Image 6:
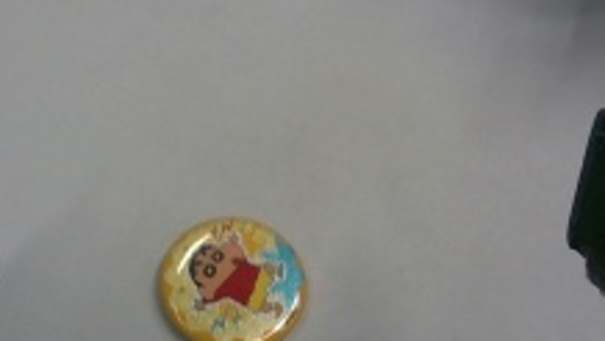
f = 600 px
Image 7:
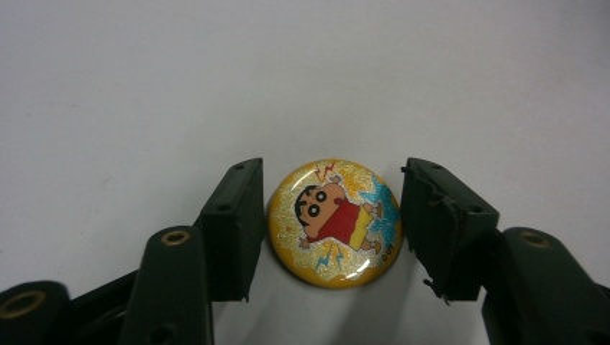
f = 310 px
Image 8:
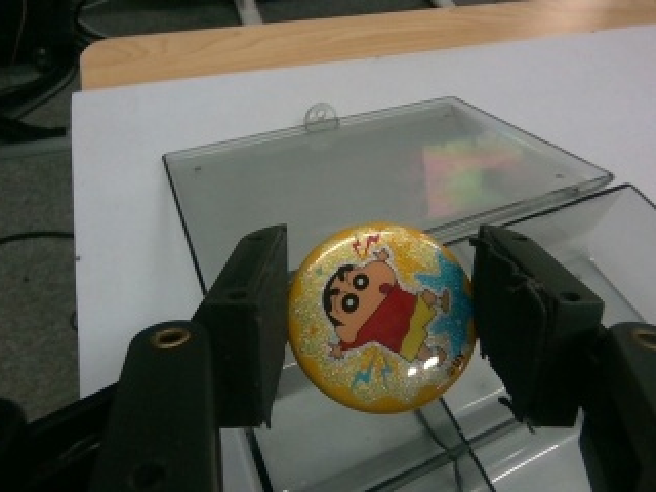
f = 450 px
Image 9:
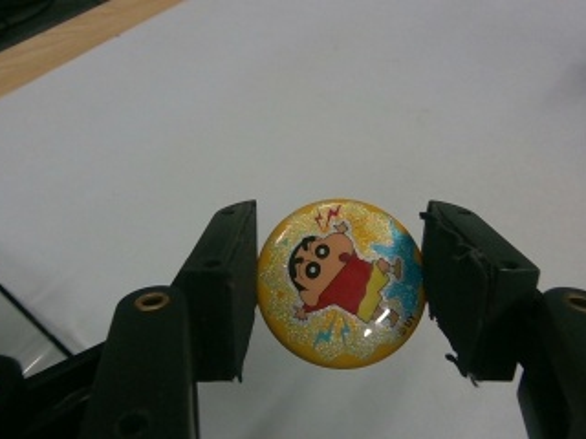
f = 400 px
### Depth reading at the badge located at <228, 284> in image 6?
approximately 7.1 inches

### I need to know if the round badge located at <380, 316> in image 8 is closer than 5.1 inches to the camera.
yes

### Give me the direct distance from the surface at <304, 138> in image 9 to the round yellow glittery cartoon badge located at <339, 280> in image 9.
approximately 7.1 inches

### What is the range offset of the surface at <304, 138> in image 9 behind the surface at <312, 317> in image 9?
approximately 6.7 inches

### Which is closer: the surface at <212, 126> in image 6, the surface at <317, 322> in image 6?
the surface at <317, 322> in image 6

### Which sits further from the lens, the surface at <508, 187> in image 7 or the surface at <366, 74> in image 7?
the surface at <366, 74> in image 7

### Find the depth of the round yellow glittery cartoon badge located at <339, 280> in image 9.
approximately 3.5 inches

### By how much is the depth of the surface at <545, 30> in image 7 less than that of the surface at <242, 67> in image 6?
3.9 inches

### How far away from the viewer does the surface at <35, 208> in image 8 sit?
approximately 40.9 inches

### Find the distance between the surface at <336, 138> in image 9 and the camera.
approximately 10.1 inches

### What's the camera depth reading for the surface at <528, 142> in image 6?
approximately 9.6 inches

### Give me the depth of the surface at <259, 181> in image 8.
approximately 9.3 inches

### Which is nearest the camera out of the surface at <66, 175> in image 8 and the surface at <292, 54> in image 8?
the surface at <292, 54> in image 8

